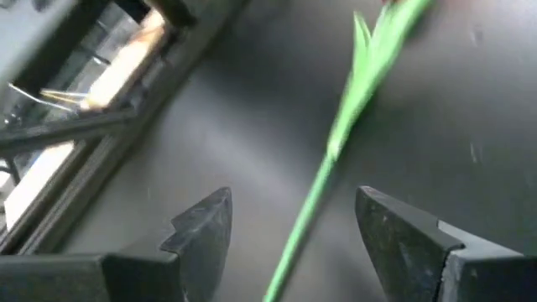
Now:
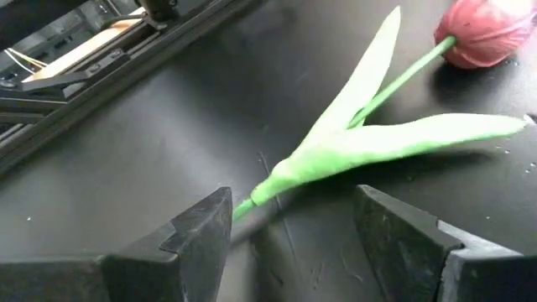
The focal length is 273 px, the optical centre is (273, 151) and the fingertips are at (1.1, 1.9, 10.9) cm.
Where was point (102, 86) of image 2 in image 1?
[158, 92]
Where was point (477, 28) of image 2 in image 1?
out of view
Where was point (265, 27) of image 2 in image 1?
[266, 12]
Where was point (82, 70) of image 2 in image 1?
[139, 83]
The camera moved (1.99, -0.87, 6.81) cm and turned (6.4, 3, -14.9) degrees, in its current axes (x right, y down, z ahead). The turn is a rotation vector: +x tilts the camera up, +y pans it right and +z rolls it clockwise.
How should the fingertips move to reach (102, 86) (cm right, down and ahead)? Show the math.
In image 1: (158, 92)
Lens distortion: small
Corrected for the turn = (158, 92) rotated by (-6.4, -3, 14.9) degrees = (159, 93)
Shift in x = 159 - 102 = 57 px
Pixels from centre = 159 - 273 = -114 px
Depth = (focal length · move right - pixels from centre · move ahead) / shift = (273 · 1.99 - (-114) · 6.81) / 57 = (543.27 - (-776.34)) / 57 = 1319.61 / 57 = 23.2 cm
Right of the camera ≈ -14.7 cm
Down from the camera ≈ -5.5 cm
From the fingertips = (right, down, depth) - fingertips = (-14.7, -5.5, 23.2) - (1.1, 1.9, 10.9) = (-15.8, -7.4, 12.3) cm
If I closed now, would that point be between the fingertips? no
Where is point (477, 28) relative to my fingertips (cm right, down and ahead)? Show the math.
In image 1: out of view, so can't triangulate
Estimated depth ≈ 11.9 cm
Right of the camera = (x - centre x) · depth / focal length = (477 - 273) · 11.9 / 273 = 8.9 cm
Down from the camera = (y - centre y) · depth / focal length = (28 - 151) · 11.9 / 273 = -5.4 cm
From the fingertips = (right, down, depth) - fingertips = (8.9, -5.4, 11.9) - (1.1, 1.9, 10.9) = (7.8, -7.3, 1.0) cm
If I closed now, would that point be between the fingertips? no
